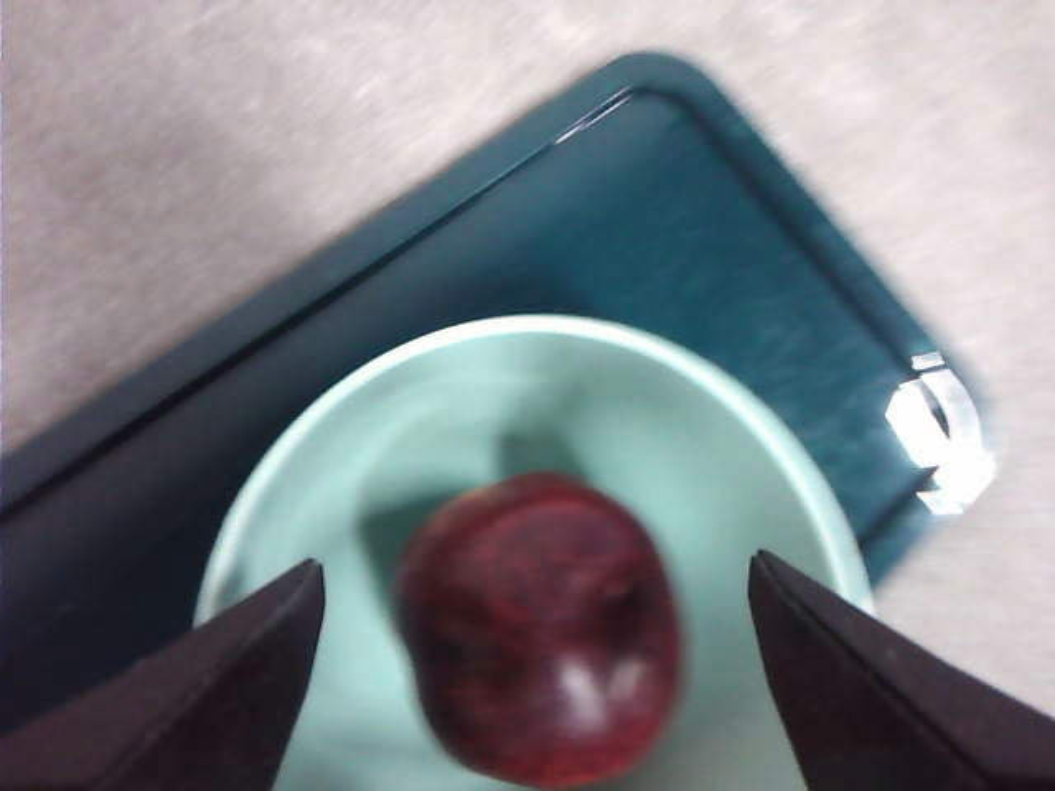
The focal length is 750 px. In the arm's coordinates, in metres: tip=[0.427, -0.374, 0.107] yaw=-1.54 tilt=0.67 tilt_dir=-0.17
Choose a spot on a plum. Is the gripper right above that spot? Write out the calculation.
Plum: at (536, 610)
Spot straight below the gripper: (527, 583)
Offset right in the image ~ 0.002 m
Offset up in the image ~ -0.005 m
Image right, in the arm's axes = (cos(yaw), sin(yaw)) = (cos(-1.54), sin(-1.54)) = (0.031, -1.000)
Image up, in the arm's axes = (-sin(yaw), cos(yaw)) = (1.000, 0.031)
Move = offset right * image right + offset up * image up = 0.002 * (0.031, -1.000) + (-0.005) * (1.000, 0.031) = (-0.005, -0.002) m
New position = tip + move = (0.427, -0.374) + (-0.005, -0.002) = (0.422, -0.376) m
Distance to move = sqrt((-0.005)**2 + (-0.002)**2) = 0.005 m
Lined up (within 0.02 m)? 0.005 < 0.02, so yes
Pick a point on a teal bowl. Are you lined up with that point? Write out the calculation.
Teal bowl: at (492, 399)
Spot straight below the gripper: (527, 583)
Offset right in the image ~ -0.006 m
Offset up in the image ~ 0.042 m
Image right, in the arm's axes = (cos(yaw), sin(yaw)) = (cos(-1.54), sin(-1.54)) = (0.031, -1.000)
Image up, in the arm's axes = (-sin(yaw), cos(yaw)) = (1.000, 0.031)
Move = offset right * image right + offset up * image up = -0.006 * (0.031, -1.000) + 0.042 * (1.000, 0.031) = (0.042, 0.007) m
New position = tip + move = (0.427, -0.374) + (0.042, 0.007) = (0.469, -0.367) m
Distance to move = sqrt(0.042**2 + 0.007**2) = 0.043 m
Lined up (within 0.02 m)? 0.043 >= 0.02, so no
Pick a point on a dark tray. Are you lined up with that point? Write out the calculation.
Dark tray: at (632, 205)
Spot straight below the gripper: (527, 583)
Offset right in the image ~ 0.036 m
Offset up in the image ~ 0.109 m
Image right, in the arm's axes = (cos(yaw), sin(yaw)) = (cos(-1.54), sin(-1.54)) = (0.031, -1.000)
Image up, in the arm's axes = (-sin(yaw), cos(yaw)) = (1.000, 0.031)
Move = offset right * image right + offset up * image up = 0.036 * (0.031, -1.000) + 0.109 * (1.000, 0.031) = (0.110, -0.033) m
New position = tip + move = (0.427, -0.374) + (0.110, -0.033) = (0.537, -0.407) m
Distance to move = sqrt(0.110**2 + (-0.033)**2) = 0.115 m
Lined up (within 0.02 m)? 0.115 >= 0.02, so no
